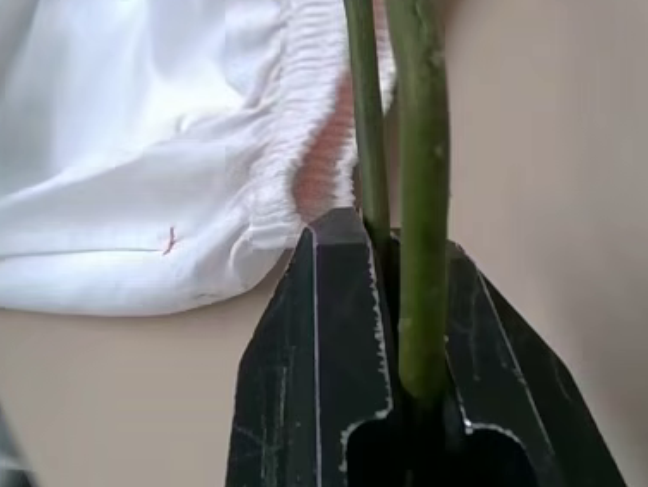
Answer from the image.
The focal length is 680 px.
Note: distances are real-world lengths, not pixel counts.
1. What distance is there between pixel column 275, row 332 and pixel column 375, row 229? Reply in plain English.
About 2.2 centimeters.
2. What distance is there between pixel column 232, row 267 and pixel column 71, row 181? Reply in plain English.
About 12.2 centimeters.
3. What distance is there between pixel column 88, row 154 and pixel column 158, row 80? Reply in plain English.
About 5.2 centimeters.
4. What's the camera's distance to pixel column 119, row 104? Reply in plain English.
Estimated at 27.5 centimeters.
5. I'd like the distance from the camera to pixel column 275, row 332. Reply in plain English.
6.7 centimeters or so.
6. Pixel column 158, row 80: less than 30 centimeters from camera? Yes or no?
Yes.
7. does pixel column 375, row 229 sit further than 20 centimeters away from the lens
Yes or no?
No.
